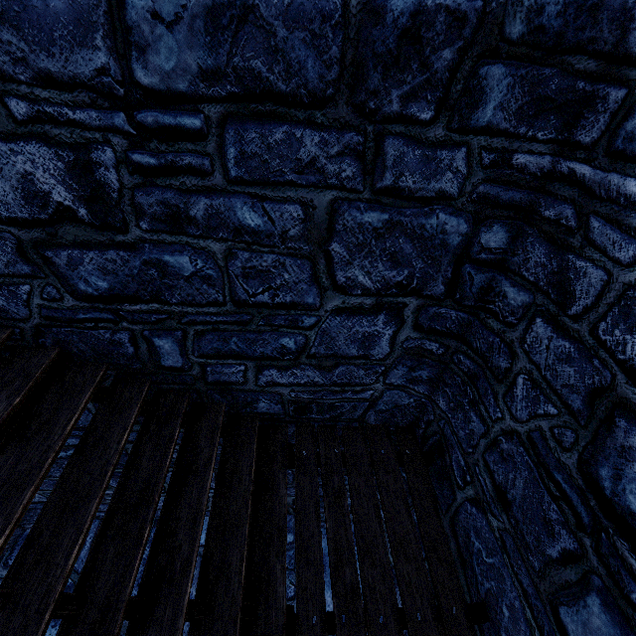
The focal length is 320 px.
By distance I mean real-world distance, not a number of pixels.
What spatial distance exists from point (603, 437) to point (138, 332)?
3.44 m

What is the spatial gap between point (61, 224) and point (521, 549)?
13.2 ft

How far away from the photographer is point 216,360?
3.17m

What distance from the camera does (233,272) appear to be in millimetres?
2539

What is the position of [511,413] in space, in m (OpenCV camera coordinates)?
(1.51, 0.75, 2.48)

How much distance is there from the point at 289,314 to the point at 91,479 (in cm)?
193

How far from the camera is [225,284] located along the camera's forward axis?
2605 mm

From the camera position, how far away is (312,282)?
8.68ft

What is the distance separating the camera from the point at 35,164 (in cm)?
196

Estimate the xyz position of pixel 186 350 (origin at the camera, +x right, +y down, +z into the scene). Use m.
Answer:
(-1.26, 0.31, 3.05)

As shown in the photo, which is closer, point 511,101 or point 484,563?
point 511,101

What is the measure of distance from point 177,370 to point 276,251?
1705 millimetres

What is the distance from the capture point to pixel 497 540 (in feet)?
8.46

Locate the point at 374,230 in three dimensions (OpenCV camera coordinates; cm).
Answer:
(42, -66, 238)

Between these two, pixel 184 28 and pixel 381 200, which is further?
pixel 381 200

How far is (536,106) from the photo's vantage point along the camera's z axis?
191 cm

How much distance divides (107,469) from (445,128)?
3.34m

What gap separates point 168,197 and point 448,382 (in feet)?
9.83

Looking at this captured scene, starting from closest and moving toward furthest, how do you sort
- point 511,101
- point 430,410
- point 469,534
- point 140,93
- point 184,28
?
1. point 184,28
2. point 140,93
3. point 511,101
4. point 469,534
5. point 430,410

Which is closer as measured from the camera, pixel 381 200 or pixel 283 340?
pixel 381 200

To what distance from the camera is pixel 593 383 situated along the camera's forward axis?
1.84m

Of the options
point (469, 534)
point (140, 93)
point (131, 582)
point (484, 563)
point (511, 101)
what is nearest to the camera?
point (140, 93)

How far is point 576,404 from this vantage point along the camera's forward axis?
194cm
